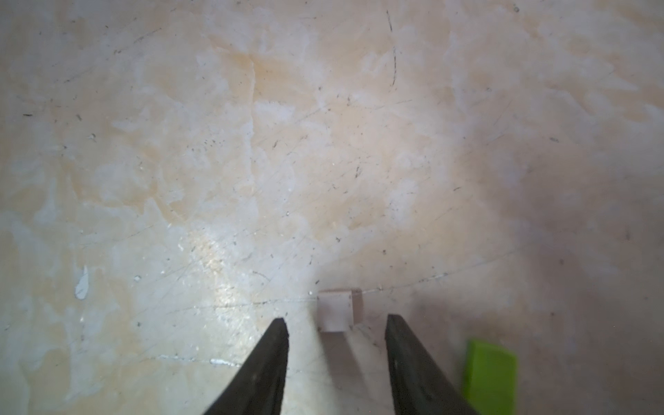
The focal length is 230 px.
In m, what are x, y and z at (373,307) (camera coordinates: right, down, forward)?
(0.020, 0.048, 0.117)

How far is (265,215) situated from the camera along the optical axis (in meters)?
0.129

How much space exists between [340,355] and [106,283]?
134mm

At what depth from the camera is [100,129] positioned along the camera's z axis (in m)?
0.146

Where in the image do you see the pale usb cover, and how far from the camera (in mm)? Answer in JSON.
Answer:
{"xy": [334, 305], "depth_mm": 116}

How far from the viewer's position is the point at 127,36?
6.16 inches

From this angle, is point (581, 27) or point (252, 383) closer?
point (252, 383)

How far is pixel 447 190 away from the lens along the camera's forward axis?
12.3cm

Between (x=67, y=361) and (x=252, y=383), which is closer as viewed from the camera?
(x=252, y=383)

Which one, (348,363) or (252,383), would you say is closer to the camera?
(252,383)

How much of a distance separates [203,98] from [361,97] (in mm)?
97

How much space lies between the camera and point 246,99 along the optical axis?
0.142 metres

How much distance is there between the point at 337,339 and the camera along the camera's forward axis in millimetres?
116

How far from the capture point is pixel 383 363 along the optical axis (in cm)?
11.2

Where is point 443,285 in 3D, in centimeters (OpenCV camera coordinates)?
(5.5, 3.8, 11.6)

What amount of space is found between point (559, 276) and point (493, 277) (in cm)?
3.1

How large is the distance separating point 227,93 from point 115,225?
0.320 feet

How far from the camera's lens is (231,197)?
132mm
